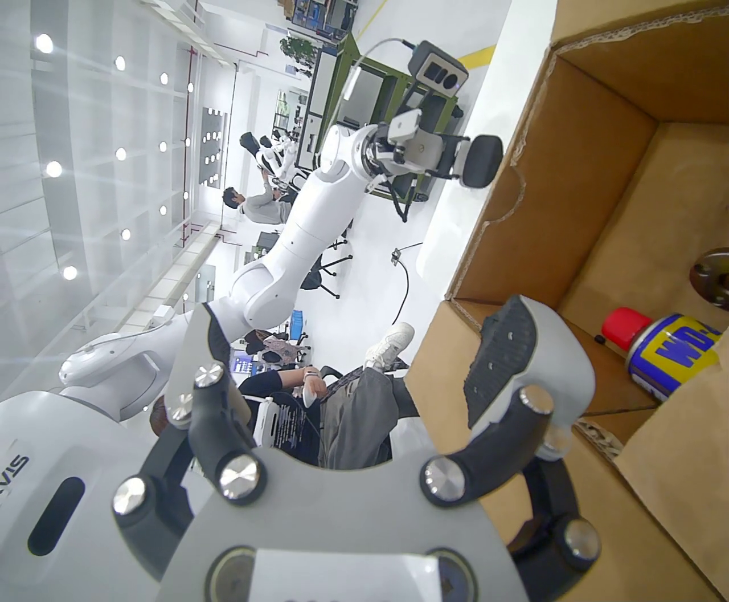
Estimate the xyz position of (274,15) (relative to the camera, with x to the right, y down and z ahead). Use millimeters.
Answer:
(-1407, -4737, 4259)

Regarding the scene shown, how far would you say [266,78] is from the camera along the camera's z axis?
198.81 inches

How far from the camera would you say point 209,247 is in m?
5.40

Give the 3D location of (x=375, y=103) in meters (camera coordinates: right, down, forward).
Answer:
(0.112, -1.178, 1.640)

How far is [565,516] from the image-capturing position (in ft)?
0.20

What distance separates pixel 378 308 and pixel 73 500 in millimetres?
2092

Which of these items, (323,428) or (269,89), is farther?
(269,89)

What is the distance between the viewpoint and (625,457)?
4.82 inches

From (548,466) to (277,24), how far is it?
6455mm

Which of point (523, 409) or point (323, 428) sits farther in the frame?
point (323, 428)

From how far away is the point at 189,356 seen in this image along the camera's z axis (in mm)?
90

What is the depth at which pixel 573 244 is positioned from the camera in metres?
0.29

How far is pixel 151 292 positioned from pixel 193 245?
117.1cm

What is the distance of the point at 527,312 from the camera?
3.27 inches

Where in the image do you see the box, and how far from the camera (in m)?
(570,170), 0.247 m

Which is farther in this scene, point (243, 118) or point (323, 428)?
point (243, 118)

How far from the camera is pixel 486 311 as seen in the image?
0.27m

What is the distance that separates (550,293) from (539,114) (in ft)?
0.64
